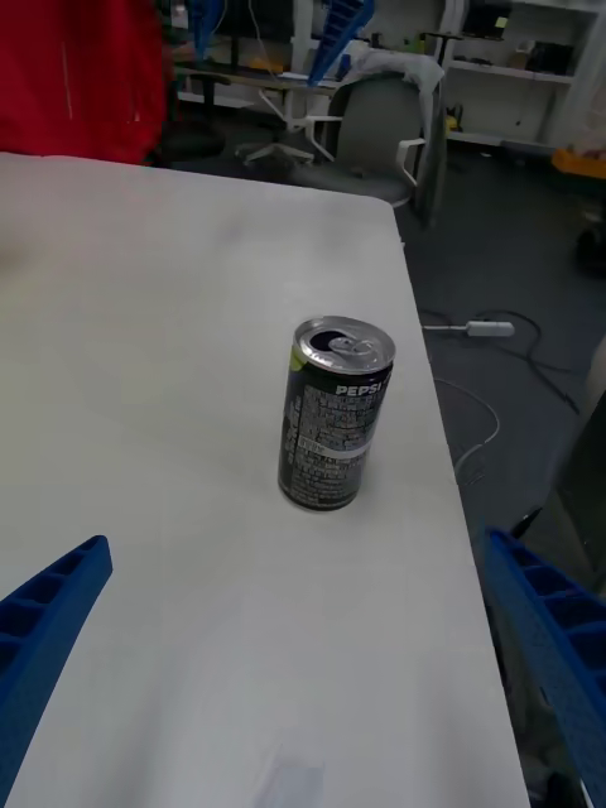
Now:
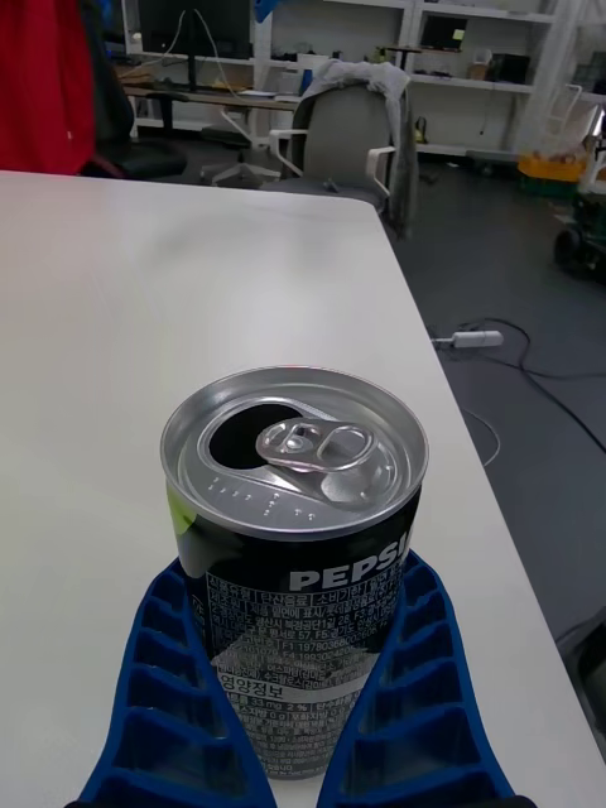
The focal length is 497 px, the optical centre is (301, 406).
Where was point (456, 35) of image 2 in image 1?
[499, 23]
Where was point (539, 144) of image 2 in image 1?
[575, 138]
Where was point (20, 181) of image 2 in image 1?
[101, 168]
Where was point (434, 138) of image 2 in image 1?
[469, 126]
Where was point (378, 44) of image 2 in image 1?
[419, 29]
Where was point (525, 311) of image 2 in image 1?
[540, 305]
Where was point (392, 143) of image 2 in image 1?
[422, 135]
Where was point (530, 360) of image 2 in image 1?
[538, 352]
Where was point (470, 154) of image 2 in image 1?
[504, 145]
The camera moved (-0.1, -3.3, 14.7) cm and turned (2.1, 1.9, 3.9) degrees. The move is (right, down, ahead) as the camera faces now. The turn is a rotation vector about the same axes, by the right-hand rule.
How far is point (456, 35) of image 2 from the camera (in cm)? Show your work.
In image 1: (499, 23)
Lens distortion: small
Without the rotation = (499, 23) rotated by (-2.1, -1.9, -3.9) degrees = (450, 44)
Parallax in y = 44 - 35 = 9 px, too small to triangulate
Depth ≈ 462.4 cm
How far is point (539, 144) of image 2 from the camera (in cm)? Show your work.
In image 1: (575, 138)
Lens distortion: small
Without the rotation = (575, 138) rotated by (-2.1, -1.9, -3.9) degrees = (531, 149)
Parallax in x = 531 - 539 = -8 px, too small to triangulate
Depth ≈ 485.6 cm
